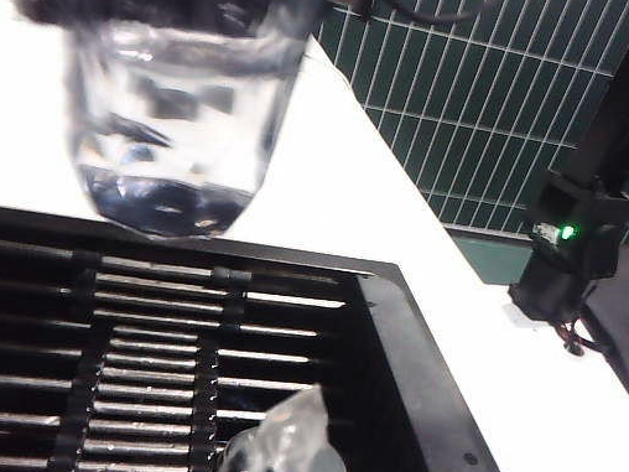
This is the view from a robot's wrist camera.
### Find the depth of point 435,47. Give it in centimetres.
205.8

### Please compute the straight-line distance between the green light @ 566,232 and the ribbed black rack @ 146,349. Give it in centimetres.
38.3

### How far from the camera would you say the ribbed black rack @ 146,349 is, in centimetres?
42.4

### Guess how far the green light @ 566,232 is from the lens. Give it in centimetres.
52.3

